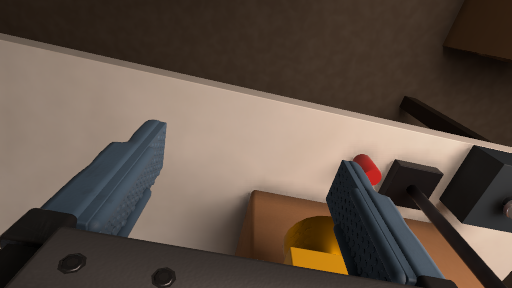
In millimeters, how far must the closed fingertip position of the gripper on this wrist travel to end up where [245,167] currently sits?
517

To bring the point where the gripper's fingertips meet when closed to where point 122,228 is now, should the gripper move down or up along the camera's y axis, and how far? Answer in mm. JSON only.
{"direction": "down", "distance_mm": 21}

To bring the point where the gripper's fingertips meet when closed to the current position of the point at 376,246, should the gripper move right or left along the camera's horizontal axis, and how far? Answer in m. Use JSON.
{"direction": "right", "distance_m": 0.046}

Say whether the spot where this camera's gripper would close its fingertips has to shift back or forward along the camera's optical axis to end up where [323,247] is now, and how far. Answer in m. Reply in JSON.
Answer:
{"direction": "forward", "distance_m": 0.214}

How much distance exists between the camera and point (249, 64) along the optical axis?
1.283m

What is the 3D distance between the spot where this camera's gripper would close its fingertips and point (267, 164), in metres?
0.513

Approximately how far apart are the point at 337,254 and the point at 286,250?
7.2 cm

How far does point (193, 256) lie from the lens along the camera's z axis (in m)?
0.062

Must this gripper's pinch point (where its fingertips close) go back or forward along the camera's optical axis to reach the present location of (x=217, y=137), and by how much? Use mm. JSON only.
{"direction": "forward", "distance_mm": 479}

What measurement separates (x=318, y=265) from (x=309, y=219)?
79mm

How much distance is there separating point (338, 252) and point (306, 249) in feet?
0.168

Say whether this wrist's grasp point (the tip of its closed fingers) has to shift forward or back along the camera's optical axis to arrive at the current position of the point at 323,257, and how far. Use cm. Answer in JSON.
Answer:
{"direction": "forward", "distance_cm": 18.7}

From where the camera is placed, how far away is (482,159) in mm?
608

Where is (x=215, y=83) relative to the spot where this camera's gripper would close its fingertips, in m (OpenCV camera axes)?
(-0.086, -0.143, 0.454)

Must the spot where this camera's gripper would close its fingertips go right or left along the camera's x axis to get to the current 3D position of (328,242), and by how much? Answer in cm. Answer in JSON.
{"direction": "right", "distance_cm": 9.9}

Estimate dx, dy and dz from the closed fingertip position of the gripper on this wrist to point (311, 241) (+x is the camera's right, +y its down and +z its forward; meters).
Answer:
(0.078, 0.121, 0.222)

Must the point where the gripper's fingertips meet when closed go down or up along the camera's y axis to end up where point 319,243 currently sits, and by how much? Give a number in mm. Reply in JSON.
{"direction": "down", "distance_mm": 123}

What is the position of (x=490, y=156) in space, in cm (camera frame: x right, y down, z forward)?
(50.0, 2.7, 59.1)

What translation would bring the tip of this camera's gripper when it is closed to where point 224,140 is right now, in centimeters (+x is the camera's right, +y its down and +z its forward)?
(-7.0, -1.9, 48.3)

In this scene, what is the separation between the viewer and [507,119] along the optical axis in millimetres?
1400
